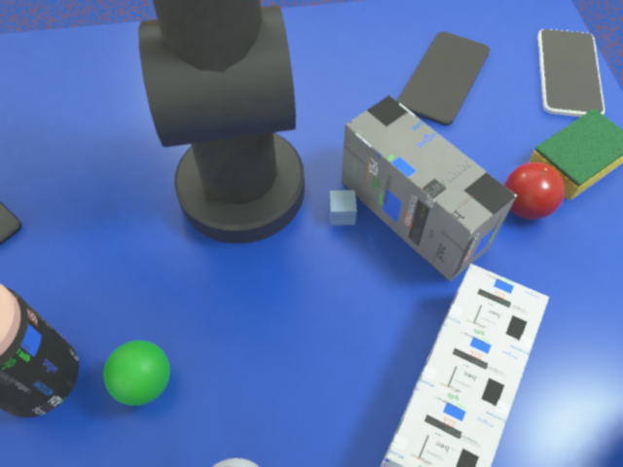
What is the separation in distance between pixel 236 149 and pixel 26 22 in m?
2.019

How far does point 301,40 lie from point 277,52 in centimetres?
34.4

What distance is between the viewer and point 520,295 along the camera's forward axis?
512 millimetres

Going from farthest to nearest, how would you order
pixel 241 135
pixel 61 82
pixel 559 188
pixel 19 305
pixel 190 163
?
1. pixel 61 82
2. pixel 190 163
3. pixel 559 188
4. pixel 241 135
5. pixel 19 305

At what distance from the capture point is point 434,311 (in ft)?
1.896

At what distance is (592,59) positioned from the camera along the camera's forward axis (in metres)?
0.748

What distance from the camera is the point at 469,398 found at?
46.6 cm

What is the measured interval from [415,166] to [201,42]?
228mm

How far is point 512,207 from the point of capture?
61.3 cm

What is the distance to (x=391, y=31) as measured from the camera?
790 mm

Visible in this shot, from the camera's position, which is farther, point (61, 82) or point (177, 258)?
point (61, 82)

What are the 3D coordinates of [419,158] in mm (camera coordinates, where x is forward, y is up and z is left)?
(553, 72, -102)

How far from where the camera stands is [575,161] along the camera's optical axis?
0.631 meters

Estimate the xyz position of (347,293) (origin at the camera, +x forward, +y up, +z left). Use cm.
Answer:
(58.9, -6.1, -3.6)

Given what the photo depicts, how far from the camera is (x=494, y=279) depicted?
520 mm

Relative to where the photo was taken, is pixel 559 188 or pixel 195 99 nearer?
pixel 195 99

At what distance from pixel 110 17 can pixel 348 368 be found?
2.014 meters
